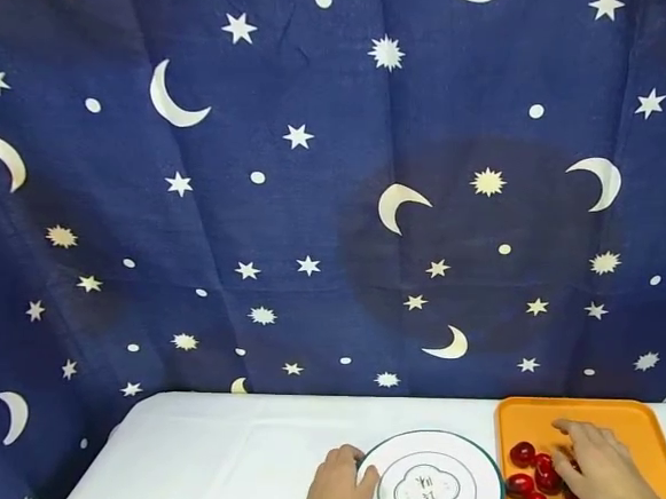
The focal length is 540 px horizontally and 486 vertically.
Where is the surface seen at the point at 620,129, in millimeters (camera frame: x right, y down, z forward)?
(266, -126, 468)

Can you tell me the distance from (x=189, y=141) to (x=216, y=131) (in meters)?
0.03

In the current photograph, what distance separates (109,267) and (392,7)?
475 mm

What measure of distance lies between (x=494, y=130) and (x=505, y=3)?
12.2cm

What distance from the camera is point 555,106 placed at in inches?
19.40

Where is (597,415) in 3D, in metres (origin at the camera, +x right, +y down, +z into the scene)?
(0.353, 0.250, 0.662)

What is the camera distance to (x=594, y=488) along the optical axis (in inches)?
19.10

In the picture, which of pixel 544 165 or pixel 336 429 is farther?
pixel 336 429

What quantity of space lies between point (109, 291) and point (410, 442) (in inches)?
17.34

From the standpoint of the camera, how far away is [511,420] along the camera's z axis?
683 millimetres

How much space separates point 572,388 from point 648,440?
0.12m

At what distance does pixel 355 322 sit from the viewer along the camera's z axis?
27.04 inches

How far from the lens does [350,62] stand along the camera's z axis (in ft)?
1.68

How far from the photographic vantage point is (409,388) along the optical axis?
0.76 metres

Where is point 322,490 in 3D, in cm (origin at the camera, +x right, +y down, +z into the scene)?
(-1.0, 28.0, 55.9)

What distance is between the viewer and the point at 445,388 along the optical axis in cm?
74.2

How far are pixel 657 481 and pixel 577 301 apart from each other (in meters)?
0.26

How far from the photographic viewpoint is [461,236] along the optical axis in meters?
0.59

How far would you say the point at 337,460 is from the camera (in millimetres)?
607
